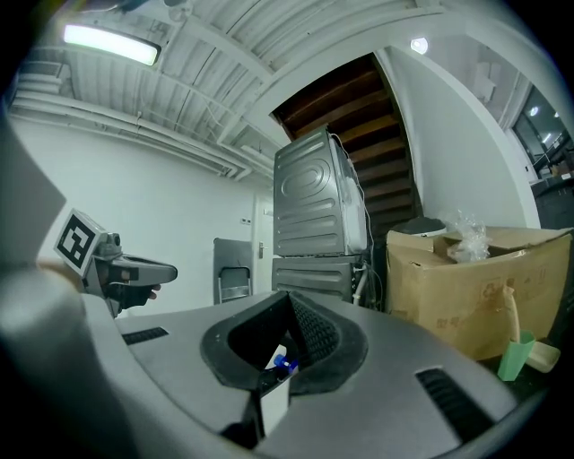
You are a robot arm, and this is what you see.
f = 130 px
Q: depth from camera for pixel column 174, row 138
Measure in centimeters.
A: The camera is 124.7cm from pixel column 174, row 138.
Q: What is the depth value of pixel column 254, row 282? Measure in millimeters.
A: It's about 2341mm away.
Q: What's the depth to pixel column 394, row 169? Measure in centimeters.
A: Somewhere near 131.3cm.
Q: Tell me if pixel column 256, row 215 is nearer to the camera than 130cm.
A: nope
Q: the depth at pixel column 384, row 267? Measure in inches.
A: Around 48.0in.
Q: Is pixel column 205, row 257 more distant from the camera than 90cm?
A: yep
